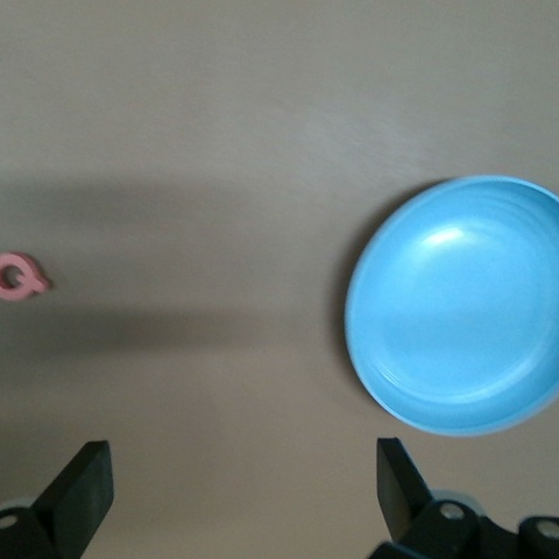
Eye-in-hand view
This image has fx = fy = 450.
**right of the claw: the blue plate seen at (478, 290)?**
Yep.

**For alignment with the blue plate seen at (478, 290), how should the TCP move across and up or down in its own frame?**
Right: 17.1 centimeters; up: 3.1 centimeters.

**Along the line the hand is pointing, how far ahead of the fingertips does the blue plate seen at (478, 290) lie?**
Approximately 19.0 centimeters.

